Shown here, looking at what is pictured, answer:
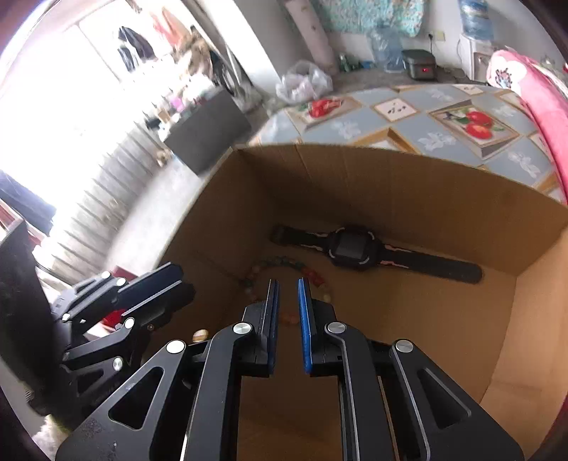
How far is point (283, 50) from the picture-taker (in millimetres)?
1245

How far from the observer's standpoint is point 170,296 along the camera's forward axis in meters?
0.103

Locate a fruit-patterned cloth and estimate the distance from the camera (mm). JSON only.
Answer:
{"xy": [444, 117], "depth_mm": 246}

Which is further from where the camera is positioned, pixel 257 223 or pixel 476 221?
pixel 257 223

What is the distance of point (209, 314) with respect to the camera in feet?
0.634

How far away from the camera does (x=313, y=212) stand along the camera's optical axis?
0.239 meters

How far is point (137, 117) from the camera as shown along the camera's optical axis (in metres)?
1.623

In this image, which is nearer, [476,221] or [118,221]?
[476,221]

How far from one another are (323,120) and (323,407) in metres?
0.409

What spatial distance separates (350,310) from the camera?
0.184 m

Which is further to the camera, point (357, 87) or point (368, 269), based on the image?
point (357, 87)

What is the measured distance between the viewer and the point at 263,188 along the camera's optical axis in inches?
8.69

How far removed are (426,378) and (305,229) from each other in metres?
0.206

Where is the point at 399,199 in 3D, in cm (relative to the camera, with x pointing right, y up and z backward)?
(8.6, 2.7, -15.6)

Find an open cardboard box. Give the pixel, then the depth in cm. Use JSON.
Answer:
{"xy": [391, 184], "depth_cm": 15.1}

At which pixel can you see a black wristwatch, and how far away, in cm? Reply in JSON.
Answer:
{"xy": [350, 248], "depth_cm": 20.2}

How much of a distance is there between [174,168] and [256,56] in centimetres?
125.9

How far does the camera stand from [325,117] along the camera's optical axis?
1.157 ft

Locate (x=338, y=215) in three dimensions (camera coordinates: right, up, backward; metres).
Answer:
(0.049, 0.018, -0.222)

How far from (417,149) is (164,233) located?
58.34 inches
